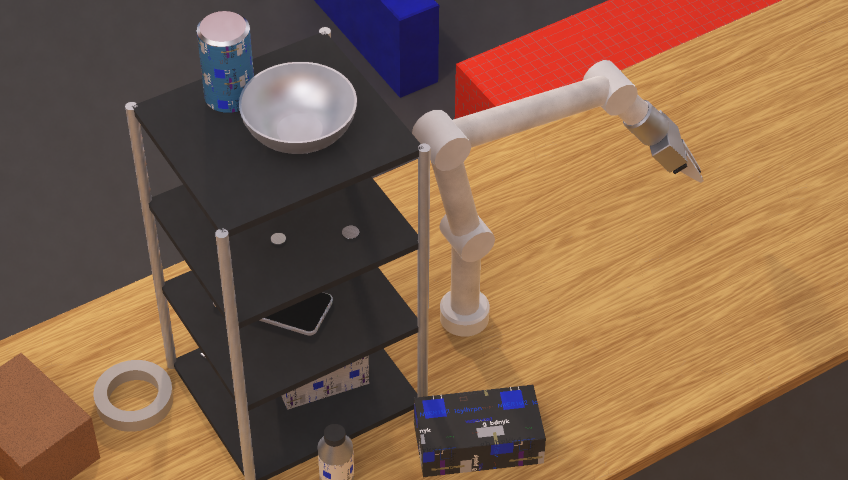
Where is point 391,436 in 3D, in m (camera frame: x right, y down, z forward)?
(-0.048, 0.288, 2.657)

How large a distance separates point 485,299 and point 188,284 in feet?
1.543

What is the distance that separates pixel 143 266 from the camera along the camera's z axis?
3952 mm

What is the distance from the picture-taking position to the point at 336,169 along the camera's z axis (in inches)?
89.35

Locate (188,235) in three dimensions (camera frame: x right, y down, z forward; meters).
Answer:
(-0.315, -0.006, 2.431)

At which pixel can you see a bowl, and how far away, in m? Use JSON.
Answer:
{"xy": [298, 106], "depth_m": 2.337}

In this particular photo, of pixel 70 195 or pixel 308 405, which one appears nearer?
pixel 308 405

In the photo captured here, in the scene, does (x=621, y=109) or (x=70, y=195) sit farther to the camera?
(x=70, y=195)

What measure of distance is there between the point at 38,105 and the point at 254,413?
1.842 metres

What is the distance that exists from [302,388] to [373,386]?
115mm

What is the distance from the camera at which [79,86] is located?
14.222 feet

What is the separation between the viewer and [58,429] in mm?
2540

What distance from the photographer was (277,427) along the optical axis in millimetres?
2652

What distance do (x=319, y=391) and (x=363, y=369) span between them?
0.237 feet

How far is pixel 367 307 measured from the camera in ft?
8.455

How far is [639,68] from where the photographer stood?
10.476ft

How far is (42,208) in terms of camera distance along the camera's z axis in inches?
160.10

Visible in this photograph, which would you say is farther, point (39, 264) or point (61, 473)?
point (39, 264)
